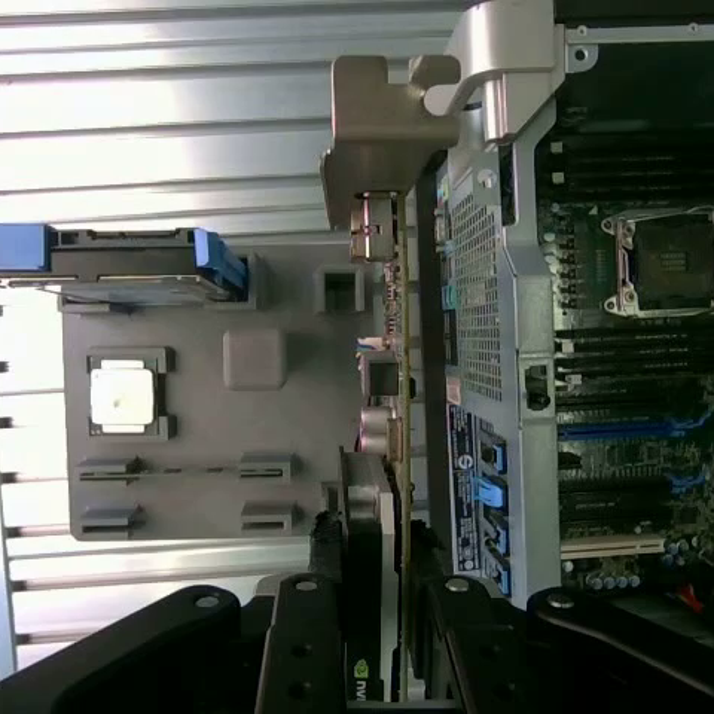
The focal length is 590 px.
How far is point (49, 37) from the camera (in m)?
0.410
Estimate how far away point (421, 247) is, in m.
0.404
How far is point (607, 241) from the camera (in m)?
0.407
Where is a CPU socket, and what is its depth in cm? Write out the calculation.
Location: (673, 253)
Edges: (668, 208), (672, 315)
Size in the image = √((672 - 668)² + (315 - 208)²) = 107 px
Actual size ≈ 7.5 cm
Distance from the camera = focal length × actual size / size in the image = 590 × 7.5 / 107 = 41.4 cm
